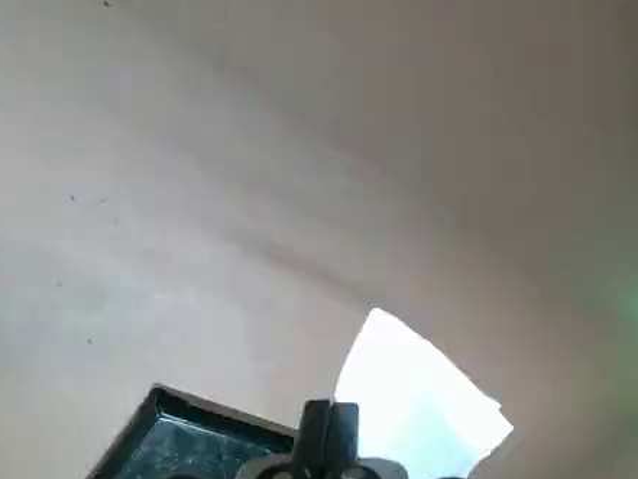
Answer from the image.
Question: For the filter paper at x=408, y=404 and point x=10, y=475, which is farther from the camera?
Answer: point x=10, y=475

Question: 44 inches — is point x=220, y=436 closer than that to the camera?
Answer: yep

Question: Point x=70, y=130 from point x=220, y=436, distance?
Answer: 10.1 inches

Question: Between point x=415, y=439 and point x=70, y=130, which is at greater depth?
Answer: point x=70, y=130

